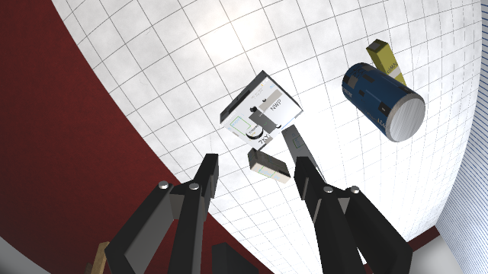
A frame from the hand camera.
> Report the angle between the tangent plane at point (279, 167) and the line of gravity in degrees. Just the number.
0
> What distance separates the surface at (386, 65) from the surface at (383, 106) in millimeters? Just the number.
98
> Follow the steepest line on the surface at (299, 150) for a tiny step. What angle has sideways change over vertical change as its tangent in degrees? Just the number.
0
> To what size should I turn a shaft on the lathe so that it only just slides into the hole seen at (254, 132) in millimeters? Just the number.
25
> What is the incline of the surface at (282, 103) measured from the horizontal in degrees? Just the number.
0
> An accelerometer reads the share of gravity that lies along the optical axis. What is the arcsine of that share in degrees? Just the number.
56
